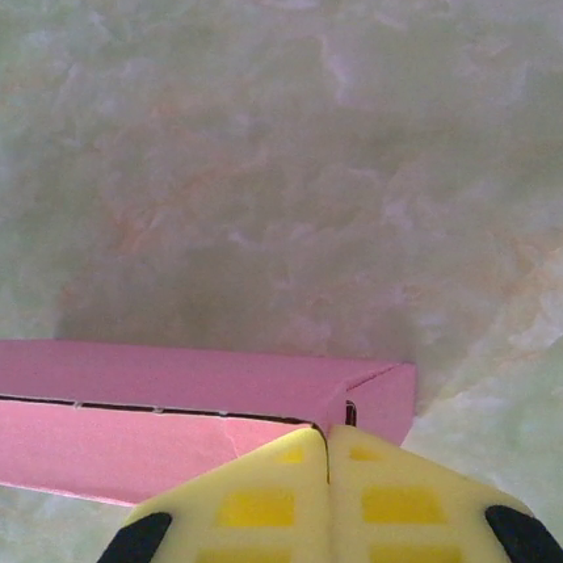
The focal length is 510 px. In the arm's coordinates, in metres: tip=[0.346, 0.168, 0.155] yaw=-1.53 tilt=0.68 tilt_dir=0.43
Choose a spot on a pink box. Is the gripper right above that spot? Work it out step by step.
Pink box: pixel (103, 423)
Going straight down, the gripper lands at: (411, 397)
Offset right in the picture ≈ -0.056 m
Offset up in the picture ≈ 0.003 m
Picture right, in the arm's axes = (cos(yaw), sin(yaw)) = (cos(-1.53), sin(-1.53)) = (0.041, -0.999)
Picture up, in the arm's axes = (-sin(yaw), cos(yaw)) = (0.999, 0.041)
Move = offset right · picture right + offset up · picture up = -0.056 · (0.041, -0.999) + 0.003 · (0.999, 0.041) = (0.001, 0.056) m
Target = tip + move = (0.346, 0.168) + (0.001, 0.056) = (0.347, 0.224) m
Distance to move = √(0.001² + 0.056²) = 0.056 m
Lined up (within 0.02 m)? 0.056 ≥ 0.02, so no
